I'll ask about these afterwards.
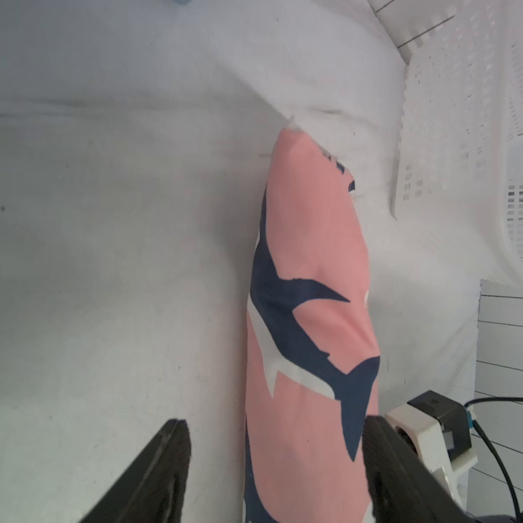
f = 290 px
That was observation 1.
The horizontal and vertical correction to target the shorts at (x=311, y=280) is 2.7cm to the right and 0.8cm up.
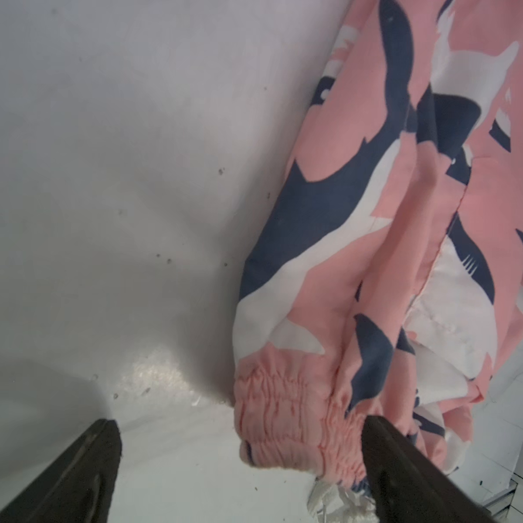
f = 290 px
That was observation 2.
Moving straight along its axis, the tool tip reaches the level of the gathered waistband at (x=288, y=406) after 0.9cm.
